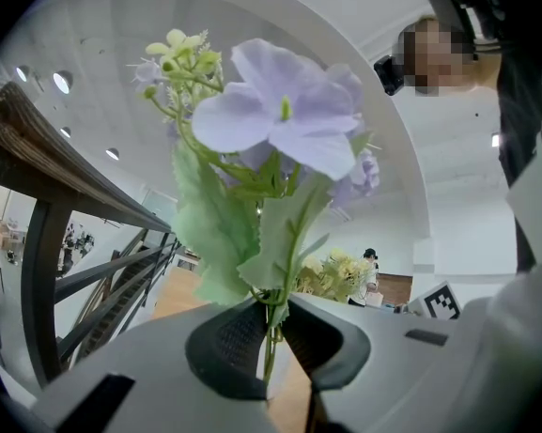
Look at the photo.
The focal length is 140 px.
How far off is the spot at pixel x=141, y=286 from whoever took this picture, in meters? Around 0.801 meters.
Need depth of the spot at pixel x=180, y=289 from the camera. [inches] Around 19.0 inches.
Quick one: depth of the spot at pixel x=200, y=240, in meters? Around 0.077 meters.
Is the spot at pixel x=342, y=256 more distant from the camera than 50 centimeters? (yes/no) No.
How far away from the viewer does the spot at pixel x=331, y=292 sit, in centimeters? Around 22.1 centimeters.
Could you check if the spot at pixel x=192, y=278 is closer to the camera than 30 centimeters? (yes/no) No.
